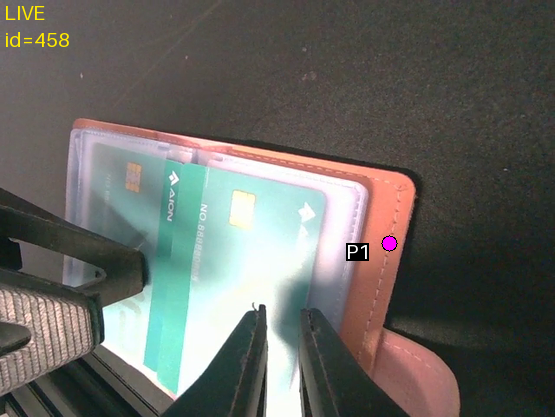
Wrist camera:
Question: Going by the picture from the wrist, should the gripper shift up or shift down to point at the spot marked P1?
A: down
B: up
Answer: B

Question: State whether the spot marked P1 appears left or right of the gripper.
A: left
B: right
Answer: B

